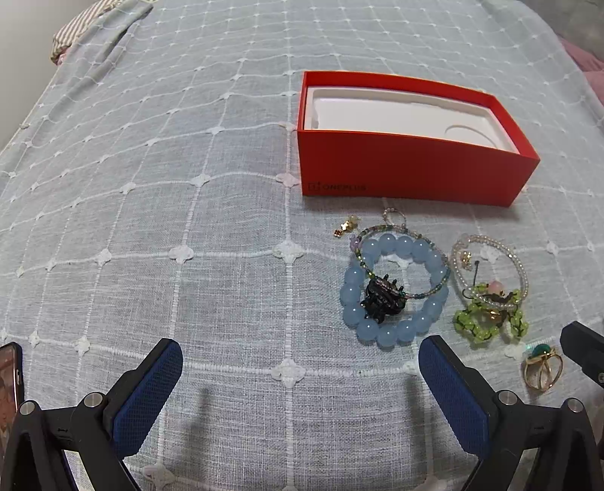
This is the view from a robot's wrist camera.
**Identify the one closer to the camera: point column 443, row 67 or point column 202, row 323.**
Point column 202, row 323

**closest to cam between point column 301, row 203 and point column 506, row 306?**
Point column 506, row 306

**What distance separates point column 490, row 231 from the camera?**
6.9 inches

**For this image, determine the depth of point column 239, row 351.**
5.5 inches

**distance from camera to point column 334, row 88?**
7.9 inches

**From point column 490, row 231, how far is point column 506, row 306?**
2.7 inches

